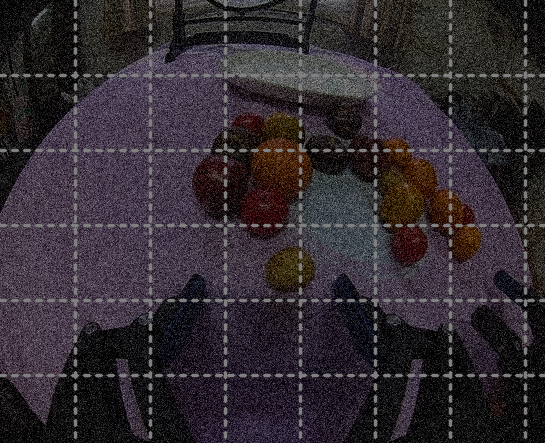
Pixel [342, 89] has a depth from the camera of 29.7cm.
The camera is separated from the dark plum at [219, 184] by 12.3cm.
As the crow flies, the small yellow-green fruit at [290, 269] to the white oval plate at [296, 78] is 33.5cm.
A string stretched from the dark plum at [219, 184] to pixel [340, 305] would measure 10.0cm.
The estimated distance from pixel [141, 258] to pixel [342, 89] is 38.0cm.
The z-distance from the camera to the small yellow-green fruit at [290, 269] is 11.1cm.
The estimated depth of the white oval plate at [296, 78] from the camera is 29.8cm.
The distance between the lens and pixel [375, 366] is 5.7cm.
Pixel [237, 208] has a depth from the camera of 15.1cm.
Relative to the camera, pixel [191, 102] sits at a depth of 22.8cm.
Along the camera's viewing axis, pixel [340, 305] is 10.5cm out.
